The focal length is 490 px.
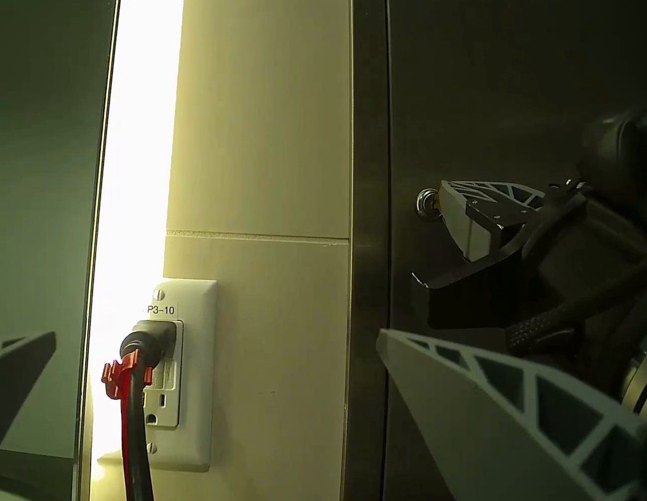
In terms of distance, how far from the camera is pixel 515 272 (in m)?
0.219

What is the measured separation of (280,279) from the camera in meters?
0.324

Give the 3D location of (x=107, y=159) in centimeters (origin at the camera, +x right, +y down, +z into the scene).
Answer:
(-12.0, -5.0, 25.8)

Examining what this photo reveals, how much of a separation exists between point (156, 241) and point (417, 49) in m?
0.225

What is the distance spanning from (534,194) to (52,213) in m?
0.275

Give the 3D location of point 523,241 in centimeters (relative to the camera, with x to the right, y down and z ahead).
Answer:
(8.4, -0.3, 21.6)

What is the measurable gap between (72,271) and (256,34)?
0.206 m

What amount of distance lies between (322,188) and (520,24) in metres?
0.194

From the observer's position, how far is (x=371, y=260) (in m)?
0.330

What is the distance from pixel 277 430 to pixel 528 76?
11.79 inches

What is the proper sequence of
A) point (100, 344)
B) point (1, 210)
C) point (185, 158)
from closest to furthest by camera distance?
point (1, 210)
point (100, 344)
point (185, 158)

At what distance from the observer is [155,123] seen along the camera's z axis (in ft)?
1.032

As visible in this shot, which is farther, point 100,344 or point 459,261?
point 459,261

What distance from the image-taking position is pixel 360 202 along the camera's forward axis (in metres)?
0.332

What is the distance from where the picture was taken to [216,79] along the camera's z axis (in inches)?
12.75

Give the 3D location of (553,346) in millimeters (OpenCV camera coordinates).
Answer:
(88, 37, 198)

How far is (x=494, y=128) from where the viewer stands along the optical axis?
350mm

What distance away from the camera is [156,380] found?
0.299 metres

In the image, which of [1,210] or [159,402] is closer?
[1,210]

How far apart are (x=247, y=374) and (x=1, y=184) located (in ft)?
0.633

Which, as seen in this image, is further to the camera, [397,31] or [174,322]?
[397,31]

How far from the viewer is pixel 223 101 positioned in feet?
1.063

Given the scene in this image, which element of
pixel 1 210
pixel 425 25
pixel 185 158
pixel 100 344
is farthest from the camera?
pixel 425 25
